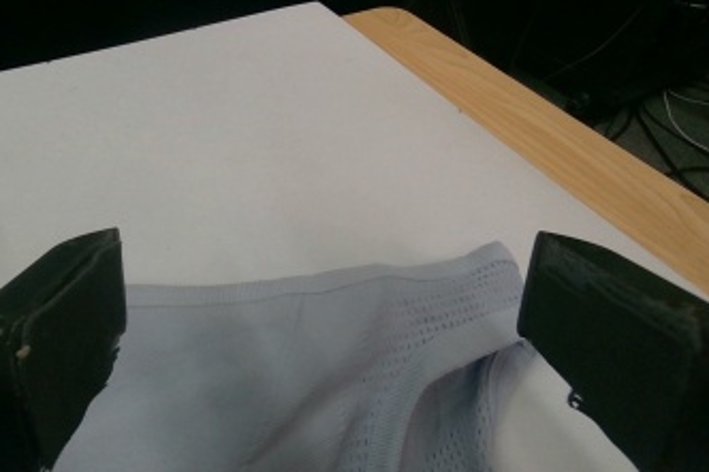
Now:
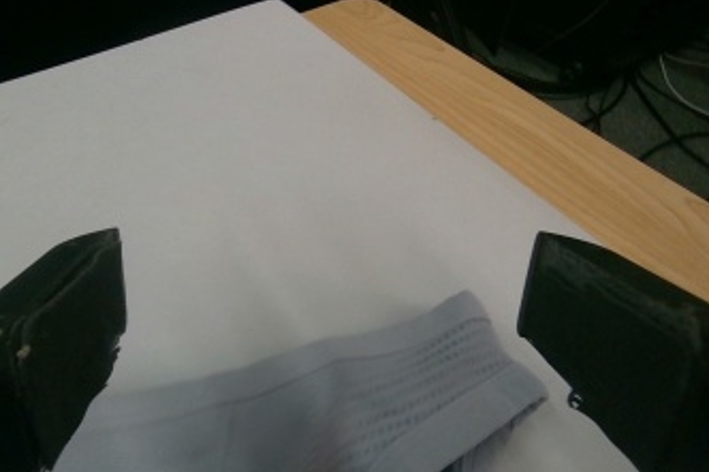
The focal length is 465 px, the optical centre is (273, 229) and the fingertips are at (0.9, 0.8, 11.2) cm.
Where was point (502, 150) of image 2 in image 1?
[519, 144]
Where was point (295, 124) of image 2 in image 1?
[337, 109]
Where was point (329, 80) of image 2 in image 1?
[367, 73]
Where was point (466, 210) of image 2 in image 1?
[489, 187]
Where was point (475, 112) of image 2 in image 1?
[495, 110]
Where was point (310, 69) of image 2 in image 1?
[349, 64]
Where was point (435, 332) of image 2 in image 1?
[469, 268]
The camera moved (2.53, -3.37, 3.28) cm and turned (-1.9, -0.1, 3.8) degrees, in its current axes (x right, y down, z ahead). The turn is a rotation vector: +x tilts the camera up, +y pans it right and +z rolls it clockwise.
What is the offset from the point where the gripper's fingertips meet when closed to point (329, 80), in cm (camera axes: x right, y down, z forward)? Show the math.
Same point in image 1: (367, 73)
Lens distortion: small
With the camera's turn undone = (367, 73) rotated by (1.9, 0.1, -3.8) degrees = (358, 50)
Shift in y = 50 − 80 = -30 px
Pixels from centre = 50 − 229 = -179 px
Depth = (focal length × move down − pixels from centre × move ahead) / shift = (465 × (-3.37) − (-179) × 3.28) / (-30) = (-1567.05 − (-587.12)) / (-30) = -979.93 / (-30) = 32.7 cm
Right of the camera = (x − centre x) × depth / focal length = (329 − 273) × 32.7 / 465 = 3.9 cm
Down from the camera = (y − centre y) × depth / focal length = (80 − 229) × 32.7 / 465 = -10.5 cm
Offset = (right, down, depth) − fingertips = (3.9, -10.5, 32.7) − (0.9, 0.8, 11.2) = (3.0, -11.3, 21.5) cm
If I closed now, would that point be between the fingertips? no
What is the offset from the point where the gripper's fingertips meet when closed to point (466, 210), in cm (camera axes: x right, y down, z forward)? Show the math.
Same point in image 1: (489, 187)
Lens distortion: small
With the camera's turn undone = (489, 187) rotated by (1.9, 0.1, -3.8) degrees = (487, 157)
Shift in y = 157 − 210 = -53 px
Pixels from centre = 157 − 229 = -72 px
Depth = (focal length × move down − pixels from centre × move ahead) / shift = (465 × (-3.37) − (-72) × 3.28) / (-53) = (-1567.05 − (-236.16)) / (-53) = -1330.89 / (-53) = 25.1 cm
Right of the camera = (x − centre x) × depth / focal length = (466 − 273) × 25.1 / 465 = 10.4 cm
Down from the camera = (y − centre y) × depth / focal length = (210 − 229) × 25.1 / 465 = -1.0 cm
Offset = (right, down, depth) − fingertips = (10.4, -1.0, 25.1) − (0.9, 0.8, 11.2) = (9.5, -1.8, 13.9) cm
If I closed now, would that point be between the fingertips? no
